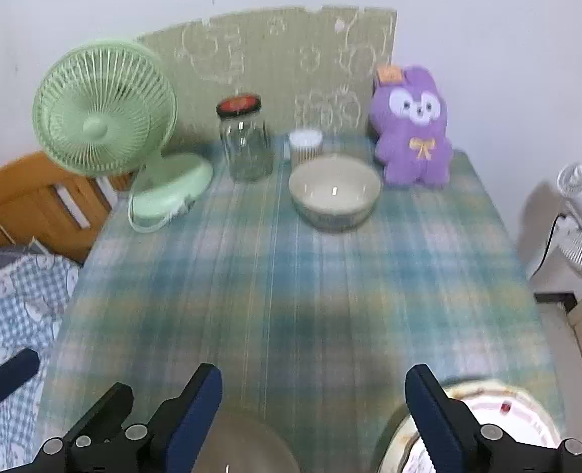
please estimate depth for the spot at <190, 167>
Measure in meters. 0.558 meters.
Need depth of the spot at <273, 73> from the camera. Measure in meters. 0.516 meters.
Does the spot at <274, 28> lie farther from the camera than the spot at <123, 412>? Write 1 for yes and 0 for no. 1
